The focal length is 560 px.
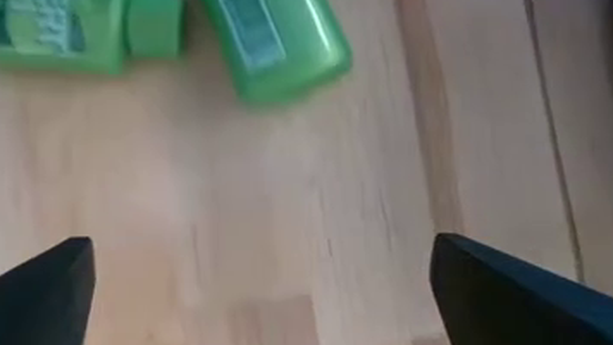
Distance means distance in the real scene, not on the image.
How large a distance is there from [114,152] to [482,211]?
0.412ft

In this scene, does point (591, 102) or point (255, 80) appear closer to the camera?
point (255, 80)

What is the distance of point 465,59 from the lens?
20.1cm

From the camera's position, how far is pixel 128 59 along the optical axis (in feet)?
0.616

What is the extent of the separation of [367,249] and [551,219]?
6.2cm

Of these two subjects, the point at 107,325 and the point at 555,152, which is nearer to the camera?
the point at 107,325

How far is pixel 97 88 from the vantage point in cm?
18.6

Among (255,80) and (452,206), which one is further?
(452,206)

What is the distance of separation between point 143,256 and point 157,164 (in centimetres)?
3.1

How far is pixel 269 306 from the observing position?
187mm

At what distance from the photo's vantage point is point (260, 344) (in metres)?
0.186

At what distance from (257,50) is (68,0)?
0.198ft

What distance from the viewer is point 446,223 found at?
0.196m

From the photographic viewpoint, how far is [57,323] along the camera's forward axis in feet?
0.272

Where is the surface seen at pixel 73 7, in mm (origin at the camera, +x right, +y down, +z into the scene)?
(-71, -50, 163)

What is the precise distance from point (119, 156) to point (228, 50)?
53 mm

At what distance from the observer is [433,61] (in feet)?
0.654

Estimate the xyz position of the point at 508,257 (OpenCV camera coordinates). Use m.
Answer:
(0.033, 0.014, 0.098)

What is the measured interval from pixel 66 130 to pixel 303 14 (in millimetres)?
89

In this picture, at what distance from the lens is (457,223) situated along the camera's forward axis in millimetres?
196

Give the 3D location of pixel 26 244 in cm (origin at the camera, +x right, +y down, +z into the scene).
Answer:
(-9.5, 2.4, 18.0)
